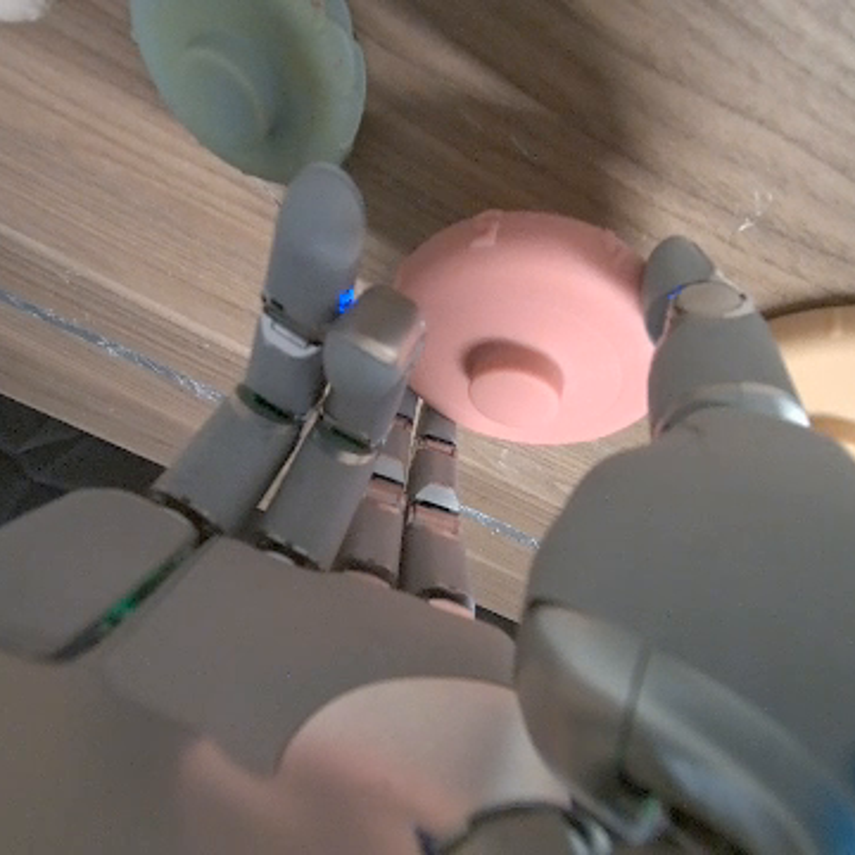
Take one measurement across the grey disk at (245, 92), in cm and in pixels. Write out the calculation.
Physical size ≈ 5.9 cm
Edge pixels: (157, 92), (364, 92)
Size in the image = 364 - 157 = 207 px
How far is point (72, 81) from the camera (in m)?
0.184
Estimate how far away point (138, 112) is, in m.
0.186
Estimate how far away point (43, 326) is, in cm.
36.6
